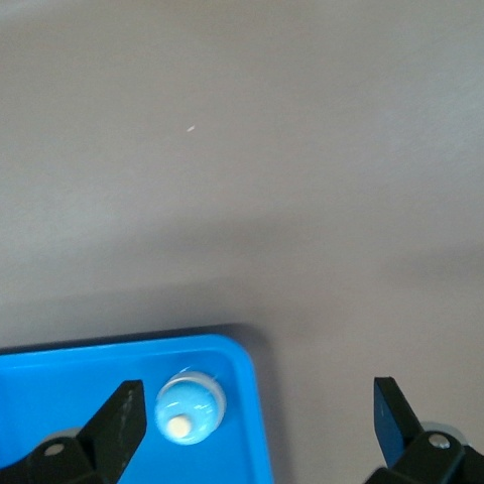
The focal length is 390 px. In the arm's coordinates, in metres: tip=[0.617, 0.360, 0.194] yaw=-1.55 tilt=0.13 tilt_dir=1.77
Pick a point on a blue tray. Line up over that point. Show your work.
Blue tray: at (21, 397)
Going straight down, the gripper lands at: (298, 279)
Gap right in the image ≈ -0.289 m
Gap up in the image ≈ -0.129 m
Image right, in the arm's axes = (cos(yaw), sin(yaw)) = (cos(-1.55), sin(-1.55)) = (0.021, -1.000)
Image up, in the arm's axes = (-sin(yaw), cos(yaw)) = (1.000, 0.021)
Move = gap right × image right + gap up × image up = -0.289 × (0.021, -1.000) + (-0.129) × (1.000, 0.021) = (-0.135, 0.286) m
New position = tip + move = (0.617, 0.360) + (-0.135, 0.286) = (0.482, 0.646) m
Length of the move = √((-0.135)² + 0.286²) = 0.316 m
Lined up before moving (within 0.02 m)? 0.316 ≥ 0.02, so no
